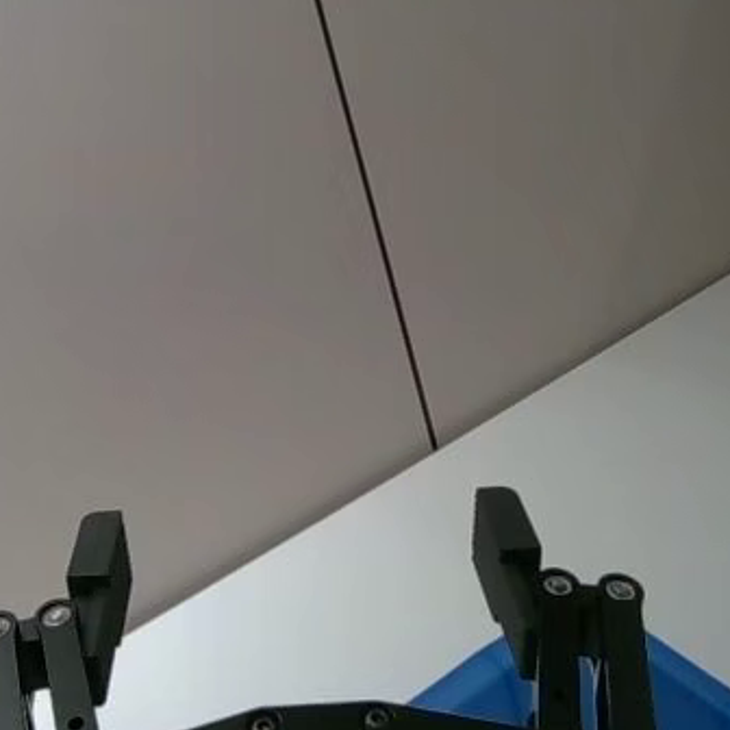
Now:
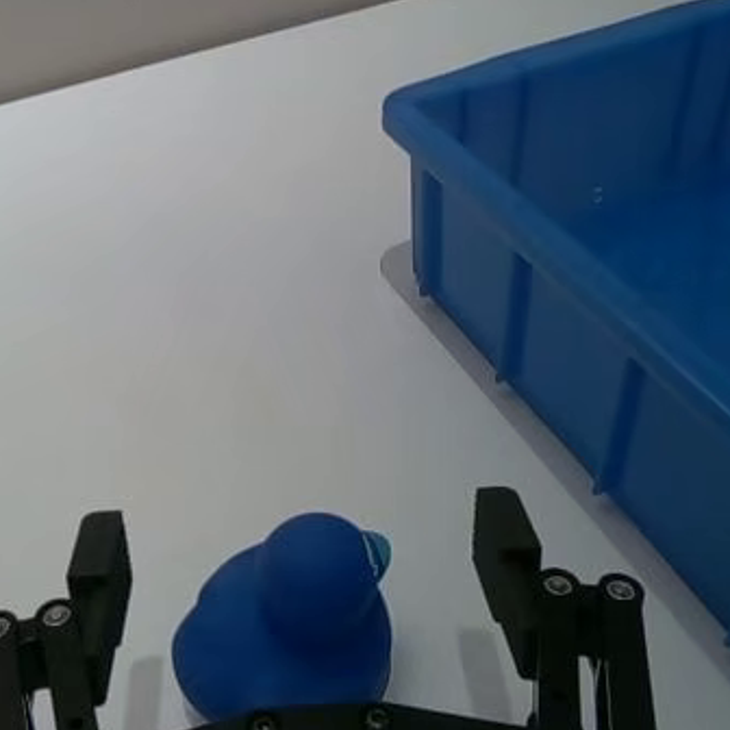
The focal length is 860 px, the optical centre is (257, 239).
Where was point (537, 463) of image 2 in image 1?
out of view
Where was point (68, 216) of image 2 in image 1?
out of view
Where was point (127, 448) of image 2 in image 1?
out of view
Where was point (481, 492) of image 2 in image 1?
on the gripper
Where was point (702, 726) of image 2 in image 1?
out of view
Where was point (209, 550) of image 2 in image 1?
out of view
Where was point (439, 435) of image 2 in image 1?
out of view
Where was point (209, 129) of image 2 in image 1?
out of view
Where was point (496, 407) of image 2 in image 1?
out of view
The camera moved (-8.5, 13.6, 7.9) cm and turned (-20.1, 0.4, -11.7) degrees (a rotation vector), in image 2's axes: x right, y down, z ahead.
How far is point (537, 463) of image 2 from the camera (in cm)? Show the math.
Match in image 1: out of view, so can't triangulate
Estimated depth ~ 24.1 cm
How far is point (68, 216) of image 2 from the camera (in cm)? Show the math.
Match in image 1: out of view, so can't triangulate
Estimated depth ~ 35.0 cm
